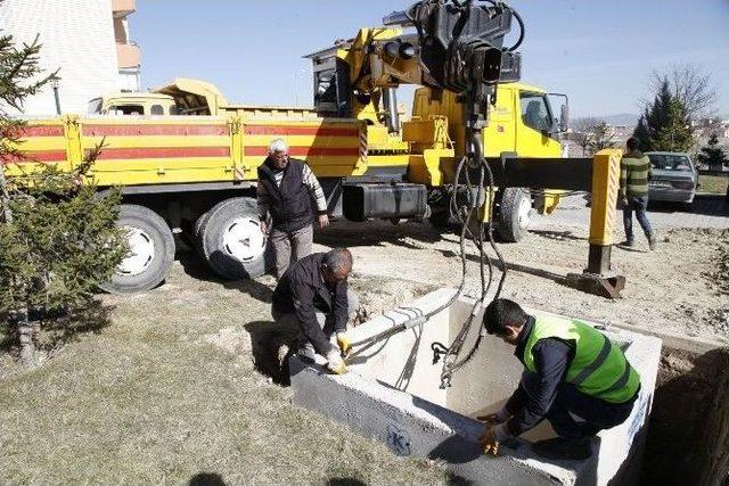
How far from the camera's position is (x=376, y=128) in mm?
8172

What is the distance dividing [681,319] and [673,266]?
240cm

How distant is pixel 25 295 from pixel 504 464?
363 centimetres

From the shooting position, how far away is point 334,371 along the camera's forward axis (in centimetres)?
405

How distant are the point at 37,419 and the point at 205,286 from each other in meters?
2.82

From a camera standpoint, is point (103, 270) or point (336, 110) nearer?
point (103, 270)

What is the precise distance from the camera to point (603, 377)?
3.04 m

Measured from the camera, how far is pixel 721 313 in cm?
550

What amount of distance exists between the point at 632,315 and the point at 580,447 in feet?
9.21

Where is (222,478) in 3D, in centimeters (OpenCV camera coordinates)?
(-88, 146, 341)

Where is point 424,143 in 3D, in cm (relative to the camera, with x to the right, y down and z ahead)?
(96, -158, 882)

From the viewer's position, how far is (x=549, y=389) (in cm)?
289

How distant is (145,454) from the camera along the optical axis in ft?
11.6

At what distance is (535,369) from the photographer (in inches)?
115

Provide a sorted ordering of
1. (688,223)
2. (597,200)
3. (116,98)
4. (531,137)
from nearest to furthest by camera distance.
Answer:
(597,200), (116,98), (531,137), (688,223)

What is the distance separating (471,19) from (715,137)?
2741 centimetres

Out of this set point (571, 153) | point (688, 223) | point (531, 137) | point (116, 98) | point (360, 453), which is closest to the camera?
point (360, 453)

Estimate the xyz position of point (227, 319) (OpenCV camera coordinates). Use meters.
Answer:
(-1.37, 0.76, 5.50)

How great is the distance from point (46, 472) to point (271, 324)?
2.40 meters

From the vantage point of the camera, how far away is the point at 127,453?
355cm

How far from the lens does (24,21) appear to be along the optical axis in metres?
23.3

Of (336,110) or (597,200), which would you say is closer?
(597,200)

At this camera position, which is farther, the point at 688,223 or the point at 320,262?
the point at 688,223
